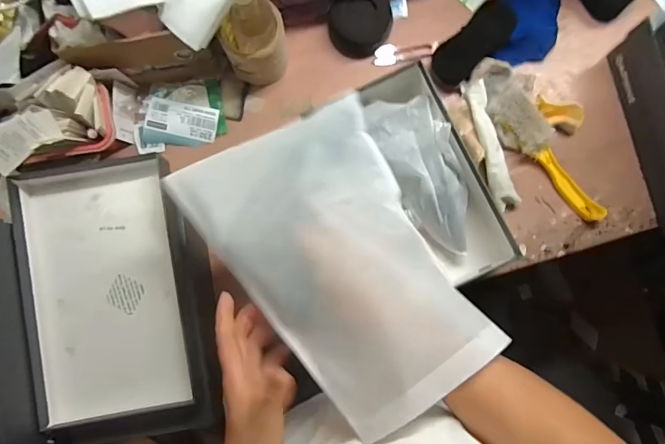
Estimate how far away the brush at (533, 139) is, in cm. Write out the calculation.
Opposite edges: (487, 100), (607, 211)
Real size parallel to the image plane ≈ 23.9 cm
Size in the image = √((607 - 487)² + (211 - 100)²) = 163 px
Focal length ≈ 430 px
Distance = focal length × real size / size in the image = 430 × 23.9 / 163 = 63.0 cm
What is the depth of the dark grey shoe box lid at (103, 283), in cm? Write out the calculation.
Opposite edges: (99, 160), (138, 436)
Real size parallel to the image plane ≈ 34.8 cm
Size in the image = √((138 - 99)² + (436 - 160)²) = 279 px
Distance = focal length × real size / size in the image = 430 × 34.8 / 279 = 53.6 cm
